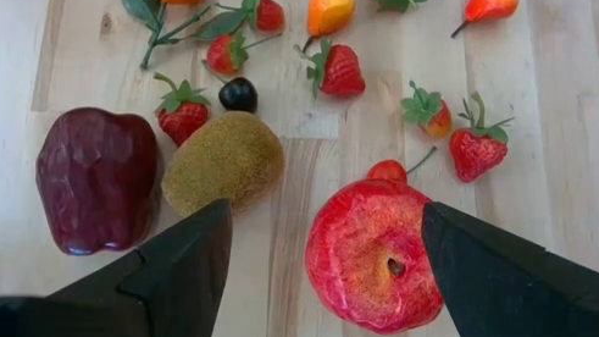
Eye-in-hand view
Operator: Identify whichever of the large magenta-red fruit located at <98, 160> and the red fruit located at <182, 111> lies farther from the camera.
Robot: The red fruit.
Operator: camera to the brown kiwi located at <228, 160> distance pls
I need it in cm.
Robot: 21.2 cm.
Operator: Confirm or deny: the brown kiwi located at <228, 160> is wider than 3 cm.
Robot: Yes.
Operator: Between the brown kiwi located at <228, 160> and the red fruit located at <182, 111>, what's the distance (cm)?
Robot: 5.6 cm.
